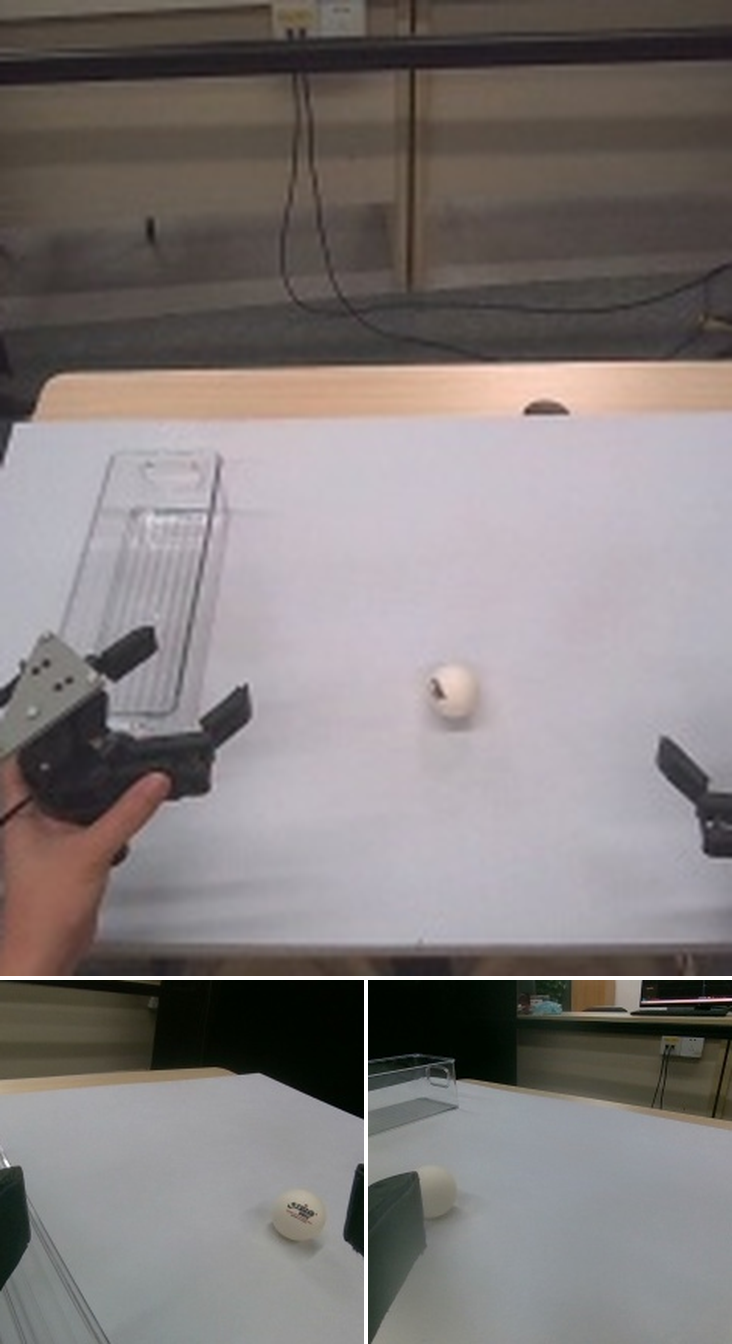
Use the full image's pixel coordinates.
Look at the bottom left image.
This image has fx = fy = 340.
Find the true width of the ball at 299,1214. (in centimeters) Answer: 3.6cm
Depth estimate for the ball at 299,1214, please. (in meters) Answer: 0.244m
